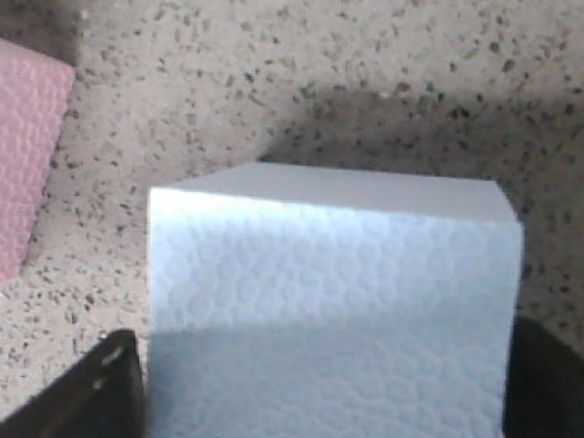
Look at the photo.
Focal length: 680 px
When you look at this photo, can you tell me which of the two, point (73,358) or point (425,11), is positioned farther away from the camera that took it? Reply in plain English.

I think point (73,358).

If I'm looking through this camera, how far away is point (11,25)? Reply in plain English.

It's 17.9 cm away.

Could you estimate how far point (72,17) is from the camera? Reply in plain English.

The depth is 17.5 cm.

